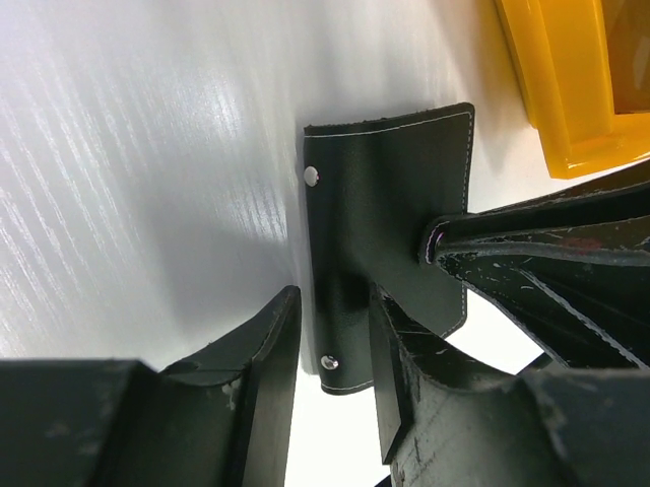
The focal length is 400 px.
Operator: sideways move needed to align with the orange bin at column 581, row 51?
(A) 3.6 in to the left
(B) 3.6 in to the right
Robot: (B) 3.6 in to the right
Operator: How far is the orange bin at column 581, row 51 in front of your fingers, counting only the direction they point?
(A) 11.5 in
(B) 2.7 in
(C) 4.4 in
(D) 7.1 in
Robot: (B) 2.7 in
